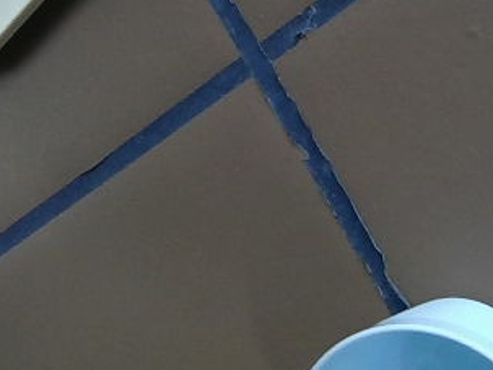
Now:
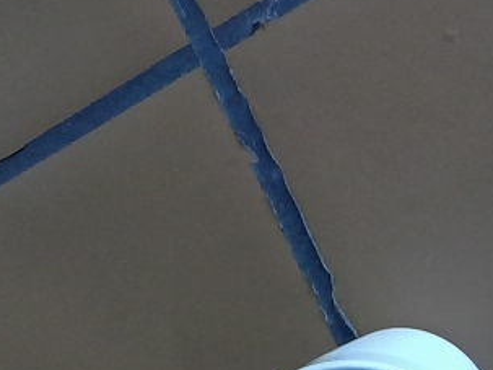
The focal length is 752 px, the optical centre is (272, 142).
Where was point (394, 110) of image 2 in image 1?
[428, 102]
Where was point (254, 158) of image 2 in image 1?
[306, 156]
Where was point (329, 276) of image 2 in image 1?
[381, 256]
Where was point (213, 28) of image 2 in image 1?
[261, 42]
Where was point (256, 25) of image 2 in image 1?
[298, 36]
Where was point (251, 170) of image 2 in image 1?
[304, 166]
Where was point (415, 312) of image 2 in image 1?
[460, 283]
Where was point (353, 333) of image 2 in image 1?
[406, 304]
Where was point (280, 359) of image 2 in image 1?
[343, 332]
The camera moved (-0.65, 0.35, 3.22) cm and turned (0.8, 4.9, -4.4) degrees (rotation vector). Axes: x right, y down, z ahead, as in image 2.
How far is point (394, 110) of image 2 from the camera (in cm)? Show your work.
Same point in image 1: (428, 102)
Lens distortion: small
Without the rotation = (428, 102) rotated by (-0.8, -4.9, 4.4) degrees = (364, 122)
Shift in x = 364 - 394 = -30 px
Pixels from centre = 364 - 272 = 92 px
Depth = (focal length * move right - pixels from centre * move ahead) / shift = (752 * (-0.65) - 92 * 3.22) / (-30) = (-488.8 - 296.24) / (-30) = -785.04 / (-30) = 26.2 cm
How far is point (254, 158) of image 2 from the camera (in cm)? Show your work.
Same point in image 1: (306, 156)
Lens distortion: small
Without the rotation = (306, 156) rotated by (-0.8, -4.9, 4.4) degrees = (240, 167)
Shift in x = 240 - 254 = -14 px
Pixels from centre = 240 - 272 = -32 px
Depth = (focal length * move right - pixels from centre * move ahead) / shift = (752 * (-0.65) - (-32) * 3.22) / (-14) = (-488.8 - (-103.04)) / (-14) = -385.76 / (-14) = 27.6 cm
